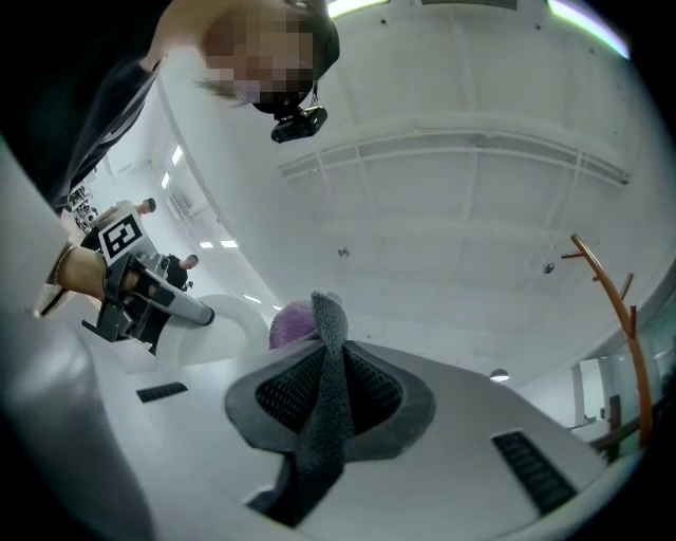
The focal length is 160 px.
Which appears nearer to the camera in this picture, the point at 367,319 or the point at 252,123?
the point at 252,123

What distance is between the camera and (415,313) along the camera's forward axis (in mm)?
3860

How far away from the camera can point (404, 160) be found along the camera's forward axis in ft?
6.06

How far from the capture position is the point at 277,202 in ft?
8.39

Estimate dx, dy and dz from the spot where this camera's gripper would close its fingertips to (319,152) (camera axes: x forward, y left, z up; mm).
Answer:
(1852, 183, 1605)

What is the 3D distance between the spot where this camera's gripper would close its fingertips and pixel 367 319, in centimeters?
516.9

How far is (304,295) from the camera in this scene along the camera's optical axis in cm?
350.1

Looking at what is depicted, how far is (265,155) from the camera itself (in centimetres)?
216.1

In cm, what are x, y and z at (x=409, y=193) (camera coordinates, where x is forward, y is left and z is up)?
(214.7, -113.6, 105.2)

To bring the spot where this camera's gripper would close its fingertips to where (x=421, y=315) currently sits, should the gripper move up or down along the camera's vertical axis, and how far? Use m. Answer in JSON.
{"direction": "down", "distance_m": 1.299}

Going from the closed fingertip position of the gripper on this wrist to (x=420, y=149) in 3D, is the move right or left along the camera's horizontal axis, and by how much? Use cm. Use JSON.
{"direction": "right", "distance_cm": 104.0}

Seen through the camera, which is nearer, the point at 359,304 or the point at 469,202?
the point at 469,202

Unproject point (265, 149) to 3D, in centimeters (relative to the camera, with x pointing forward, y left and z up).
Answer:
(212.8, 108.1, 183.8)

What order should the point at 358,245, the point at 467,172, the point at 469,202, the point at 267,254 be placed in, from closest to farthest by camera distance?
the point at 467,172
the point at 469,202
the point at 267,254
the point at 358,245

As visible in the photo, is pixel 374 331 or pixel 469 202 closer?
pixel 469 202

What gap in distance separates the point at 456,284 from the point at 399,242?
1.52 meters

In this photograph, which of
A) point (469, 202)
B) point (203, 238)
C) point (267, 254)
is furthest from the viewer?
point (203, 238)

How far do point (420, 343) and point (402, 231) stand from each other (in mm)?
4112

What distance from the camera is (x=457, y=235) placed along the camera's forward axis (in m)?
2.18

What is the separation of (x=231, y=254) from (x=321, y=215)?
12.637 ft

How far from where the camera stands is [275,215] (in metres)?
2.57

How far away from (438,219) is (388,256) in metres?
1.20

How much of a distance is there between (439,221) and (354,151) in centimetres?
164.8

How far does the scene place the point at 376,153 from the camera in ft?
5.71

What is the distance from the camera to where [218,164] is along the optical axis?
1632 millimetres

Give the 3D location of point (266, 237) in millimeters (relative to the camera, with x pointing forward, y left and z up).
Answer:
(2524, 1104, 449)

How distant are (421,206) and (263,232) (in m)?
2.53
